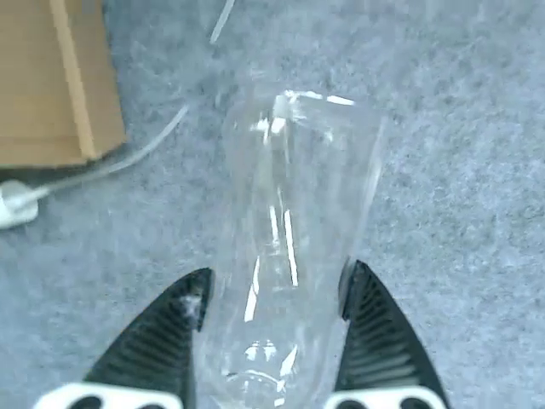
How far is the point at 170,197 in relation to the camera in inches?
8.39

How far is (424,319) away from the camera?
9.42 inches

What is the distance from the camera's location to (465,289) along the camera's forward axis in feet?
0.757

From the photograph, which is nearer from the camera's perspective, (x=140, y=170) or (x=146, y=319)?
(x=146, y=319)

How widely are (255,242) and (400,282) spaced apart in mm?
92

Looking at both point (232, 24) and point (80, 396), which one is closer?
point (80, 396)

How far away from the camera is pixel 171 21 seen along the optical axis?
0.600 ft

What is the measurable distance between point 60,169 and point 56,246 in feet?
0.157

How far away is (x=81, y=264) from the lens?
0.230 m

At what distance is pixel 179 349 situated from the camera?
0.297ft

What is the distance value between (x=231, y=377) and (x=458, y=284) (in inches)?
5.84

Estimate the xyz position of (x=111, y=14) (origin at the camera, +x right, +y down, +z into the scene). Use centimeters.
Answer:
(-8.1, -9.0, 18.2)

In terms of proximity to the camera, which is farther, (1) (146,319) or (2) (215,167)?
(2) (215,167)

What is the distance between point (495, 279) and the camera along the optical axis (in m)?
0.228

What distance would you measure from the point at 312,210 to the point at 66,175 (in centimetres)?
13.5

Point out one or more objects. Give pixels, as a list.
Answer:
- uncapped clear bottle (289, 214)

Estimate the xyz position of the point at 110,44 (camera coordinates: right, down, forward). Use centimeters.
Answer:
(-8.3, -7.8, 18.7)

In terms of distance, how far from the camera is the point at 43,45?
186 millimetres
